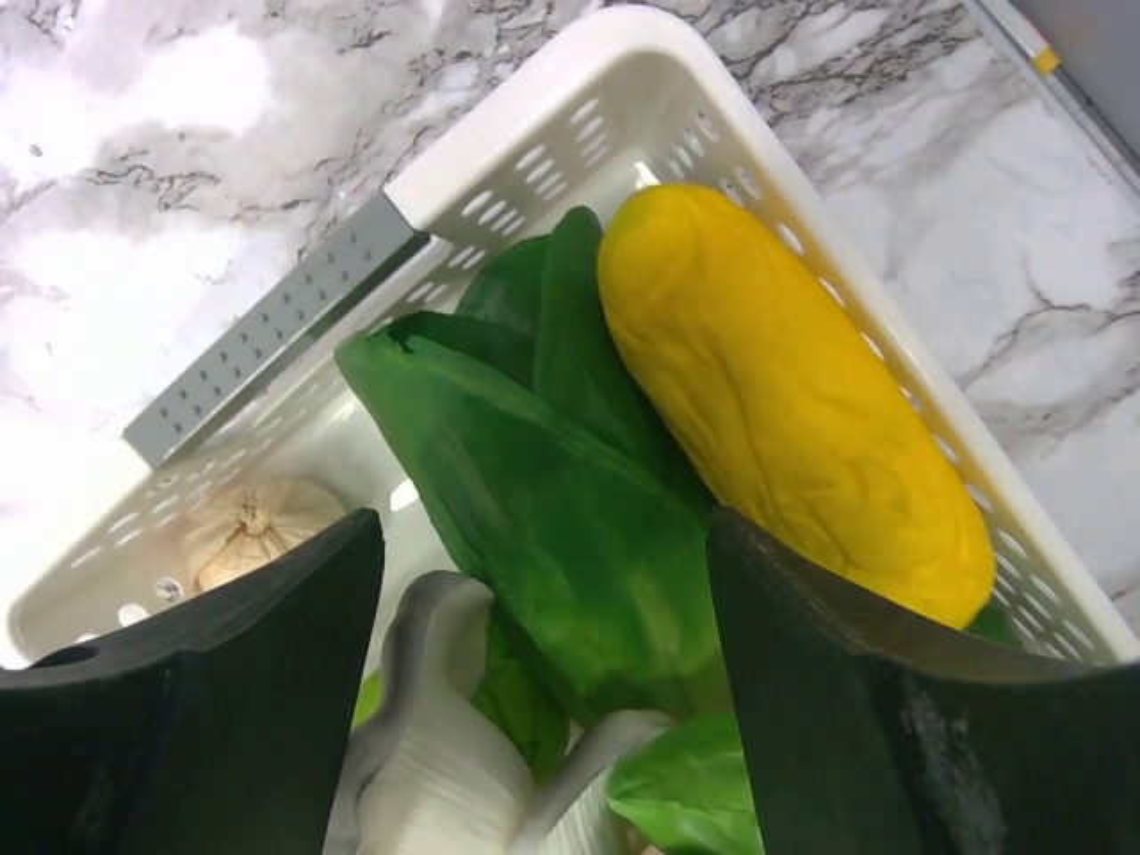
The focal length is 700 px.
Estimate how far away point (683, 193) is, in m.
0.135
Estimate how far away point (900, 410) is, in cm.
14.0
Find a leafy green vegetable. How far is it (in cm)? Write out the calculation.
Location: (588, 551)
Opposite edges: (430, 340), (703, 710)
Size in pixels = √((703 − 430)² + (710 − 340)²) = 460 px
True size ≈ 10.9 cm
Depth = focal length × true size ÷ size in pixels = 700 × 10.9 ÷ 460 = 16.6 cm
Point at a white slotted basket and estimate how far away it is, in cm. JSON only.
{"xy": [627, 105], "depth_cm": 15.9}
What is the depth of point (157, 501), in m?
0.177
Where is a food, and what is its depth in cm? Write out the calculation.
Location: (789, 417)
Opposite edges: (704, 476), (878, 358)
Size in pixels = √((878 − 704)² + (476 − 358)²) = 210 px
True size ≈ 4.3 cm
Depth = focal length × true size ÷ size in pixels = 700 × 4.3 ÷ 210 = 14.3 cm
